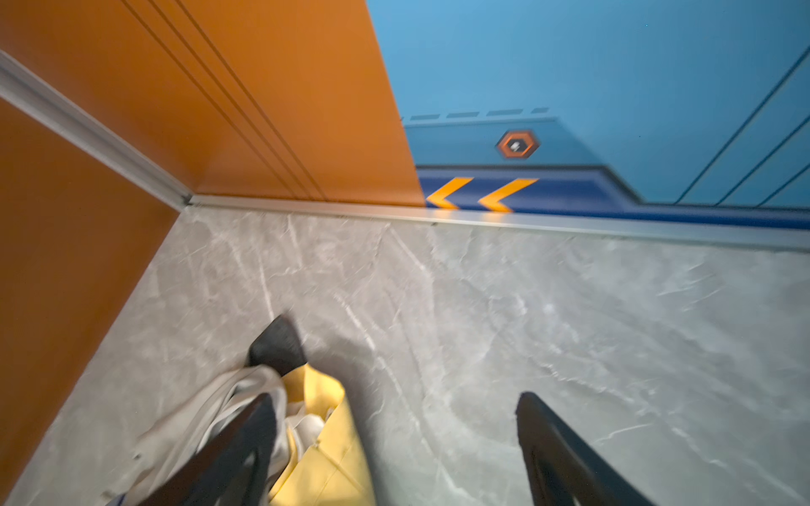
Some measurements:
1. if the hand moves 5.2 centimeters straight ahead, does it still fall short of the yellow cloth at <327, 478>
yes
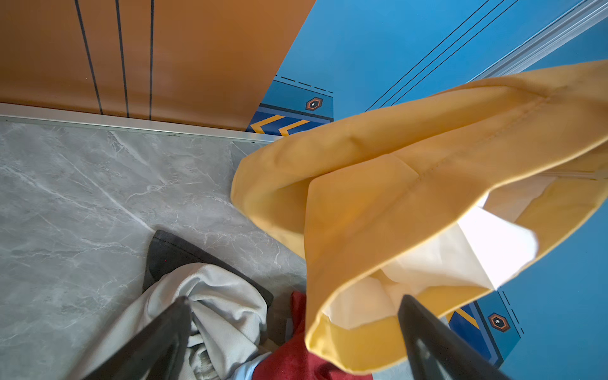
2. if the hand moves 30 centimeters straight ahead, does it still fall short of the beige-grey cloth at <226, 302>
no
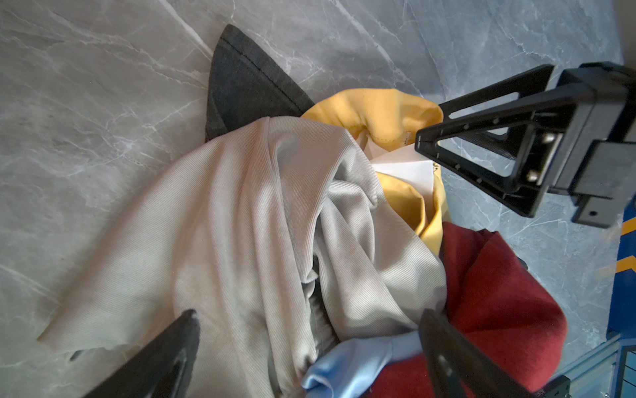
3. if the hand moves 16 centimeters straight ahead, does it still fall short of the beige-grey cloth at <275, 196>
no
